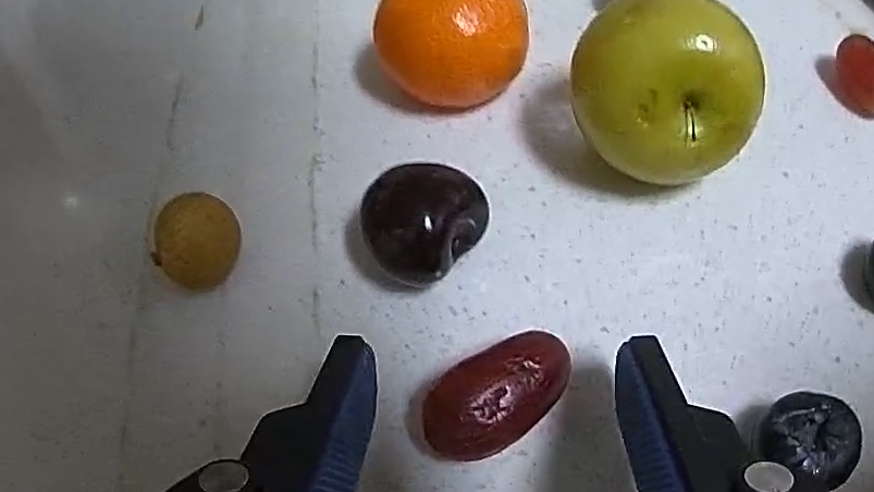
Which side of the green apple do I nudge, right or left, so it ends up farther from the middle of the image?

left

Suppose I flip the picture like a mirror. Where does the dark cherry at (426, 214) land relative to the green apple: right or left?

right

